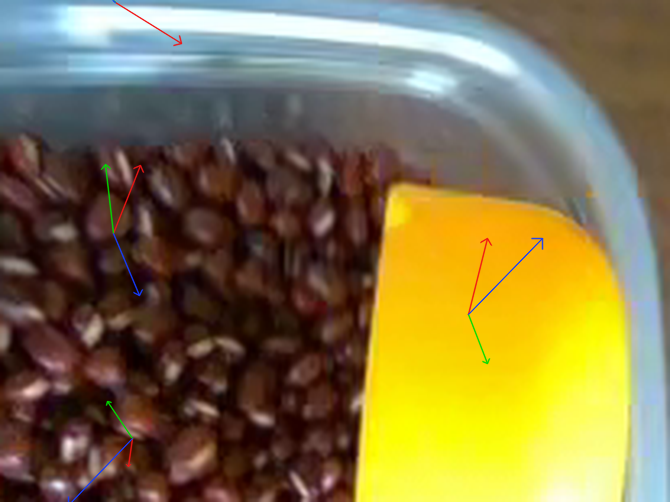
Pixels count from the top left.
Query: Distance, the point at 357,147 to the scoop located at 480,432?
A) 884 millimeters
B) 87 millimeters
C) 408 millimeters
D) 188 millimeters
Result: B) 87 millimeters
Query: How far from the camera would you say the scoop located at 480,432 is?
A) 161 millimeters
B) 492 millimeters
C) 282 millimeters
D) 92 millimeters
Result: D) 92 millimeters
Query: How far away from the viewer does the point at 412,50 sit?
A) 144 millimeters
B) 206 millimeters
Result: A) 144 millimeters
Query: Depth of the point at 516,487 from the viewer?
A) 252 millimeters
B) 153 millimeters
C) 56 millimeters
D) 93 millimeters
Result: D) 93 millimeters
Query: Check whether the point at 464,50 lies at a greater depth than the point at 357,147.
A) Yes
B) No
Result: B) No
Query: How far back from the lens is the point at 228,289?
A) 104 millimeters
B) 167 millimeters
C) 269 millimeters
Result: B) 167 millimeters
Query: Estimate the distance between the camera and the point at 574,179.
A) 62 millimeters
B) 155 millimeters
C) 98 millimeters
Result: B) 155 millimeters
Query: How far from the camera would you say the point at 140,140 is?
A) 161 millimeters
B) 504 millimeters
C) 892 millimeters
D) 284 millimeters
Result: A) 161 millimeters
